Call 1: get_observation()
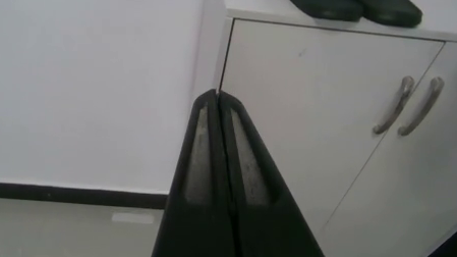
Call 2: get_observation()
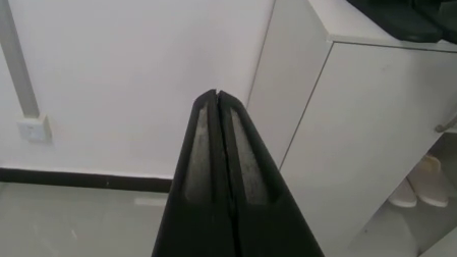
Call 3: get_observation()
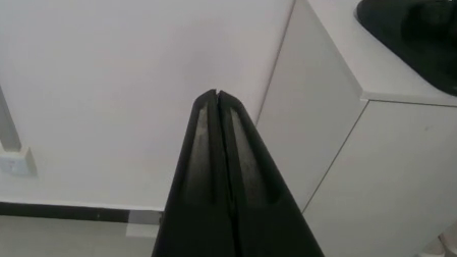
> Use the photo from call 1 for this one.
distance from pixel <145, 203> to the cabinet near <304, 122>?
52.1 cm
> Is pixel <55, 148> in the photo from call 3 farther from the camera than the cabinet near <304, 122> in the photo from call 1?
Yes
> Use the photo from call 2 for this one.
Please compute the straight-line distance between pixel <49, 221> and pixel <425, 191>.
80.6 cm
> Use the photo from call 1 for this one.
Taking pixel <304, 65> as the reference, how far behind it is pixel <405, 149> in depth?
10.1 cm
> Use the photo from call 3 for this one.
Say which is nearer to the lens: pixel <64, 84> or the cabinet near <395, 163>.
The cabinet near <395, 163>
